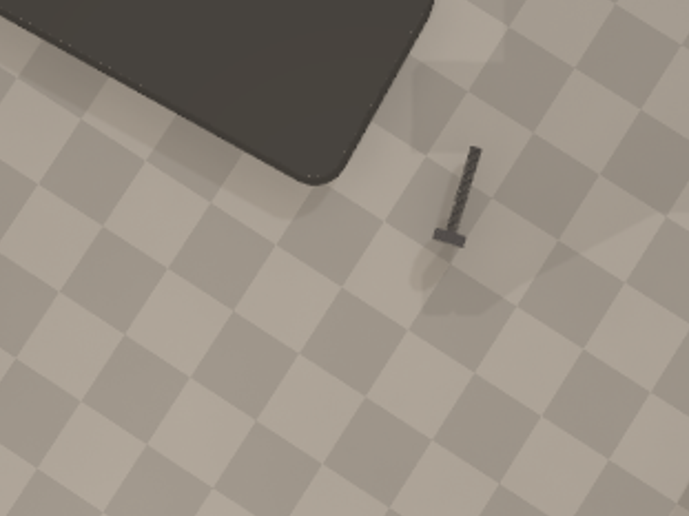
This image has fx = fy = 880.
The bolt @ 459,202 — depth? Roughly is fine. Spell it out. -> Twenty-six centimetres
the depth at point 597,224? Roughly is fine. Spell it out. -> Twenty-seven centimetres
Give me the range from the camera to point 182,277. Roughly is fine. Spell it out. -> Twenty-seven centimetres
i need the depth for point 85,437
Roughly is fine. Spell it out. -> Twenty-seven centimetres
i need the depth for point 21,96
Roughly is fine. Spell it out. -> Twenty-seven centimetres
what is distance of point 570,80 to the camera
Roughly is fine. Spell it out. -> Twenty-seven centimetres
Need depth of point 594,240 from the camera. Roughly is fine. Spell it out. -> Twenty-seven centimetres
